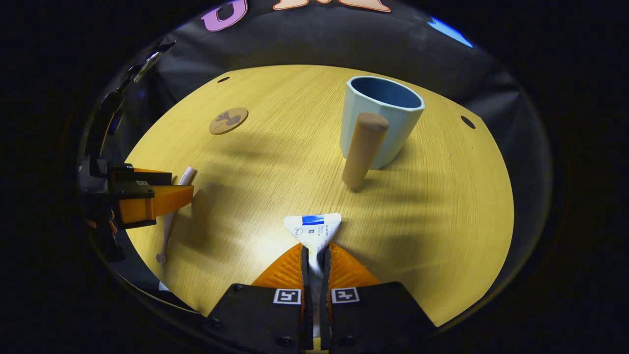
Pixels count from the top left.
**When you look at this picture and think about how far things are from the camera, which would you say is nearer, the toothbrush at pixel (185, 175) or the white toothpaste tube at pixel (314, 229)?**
The white toothpaste tube is in front.

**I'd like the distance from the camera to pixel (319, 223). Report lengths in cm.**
Roughly 12.5 centimetres.

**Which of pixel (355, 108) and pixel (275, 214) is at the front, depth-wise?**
Pixel (355, 108) is nearer the lens.

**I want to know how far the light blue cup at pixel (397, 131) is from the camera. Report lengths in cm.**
11.1 centimetres or so.

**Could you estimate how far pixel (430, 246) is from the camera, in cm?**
Depth: 11.8 centimetres.

